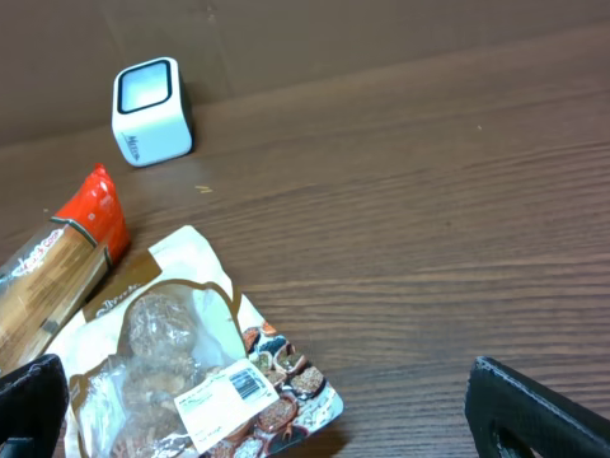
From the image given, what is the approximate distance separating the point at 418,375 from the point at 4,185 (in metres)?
0.616

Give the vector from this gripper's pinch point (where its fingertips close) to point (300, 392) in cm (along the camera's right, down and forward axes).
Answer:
(0.7, 5.1, 12.3)

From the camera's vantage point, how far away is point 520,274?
0.284 meters

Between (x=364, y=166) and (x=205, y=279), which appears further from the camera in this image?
(x=364, y=166)

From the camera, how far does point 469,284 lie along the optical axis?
0.937ft

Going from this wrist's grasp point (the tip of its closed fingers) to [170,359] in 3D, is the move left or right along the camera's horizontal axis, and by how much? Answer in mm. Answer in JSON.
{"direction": "left", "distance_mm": 75}

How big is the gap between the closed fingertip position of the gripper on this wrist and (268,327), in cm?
16.2

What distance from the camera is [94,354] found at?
10.41 inches

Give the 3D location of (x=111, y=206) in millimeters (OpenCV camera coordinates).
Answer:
(-176, -20, 359)

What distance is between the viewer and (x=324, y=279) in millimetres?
312

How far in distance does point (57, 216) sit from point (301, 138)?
267 millimetres

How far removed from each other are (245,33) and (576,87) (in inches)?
15.28

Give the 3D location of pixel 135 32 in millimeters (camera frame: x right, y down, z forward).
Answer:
(-239, -277, 557)

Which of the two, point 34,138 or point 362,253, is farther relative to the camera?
point 34,138

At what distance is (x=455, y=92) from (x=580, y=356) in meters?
0.322

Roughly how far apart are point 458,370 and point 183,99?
0.435 metres

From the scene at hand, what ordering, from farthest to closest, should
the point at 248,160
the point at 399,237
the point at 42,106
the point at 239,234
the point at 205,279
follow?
the point at 42,106
the point at 248,160
the point at 239,234
the point at 399,237
the point at 205,279

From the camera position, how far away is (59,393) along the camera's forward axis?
0.088 metres

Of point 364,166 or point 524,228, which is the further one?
point 364,166

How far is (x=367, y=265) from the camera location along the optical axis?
0.314 metres

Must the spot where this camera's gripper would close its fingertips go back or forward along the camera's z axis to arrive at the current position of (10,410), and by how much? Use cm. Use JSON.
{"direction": "back", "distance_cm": 2.4}

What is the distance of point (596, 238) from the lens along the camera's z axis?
0.964 feet

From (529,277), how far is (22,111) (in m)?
0.761

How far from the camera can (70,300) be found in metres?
0.318

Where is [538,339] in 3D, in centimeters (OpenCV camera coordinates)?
(13.3, 6.3, 25.0)

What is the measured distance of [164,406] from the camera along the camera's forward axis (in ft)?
0.735

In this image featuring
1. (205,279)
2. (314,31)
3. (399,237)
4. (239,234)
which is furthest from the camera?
(314,31)
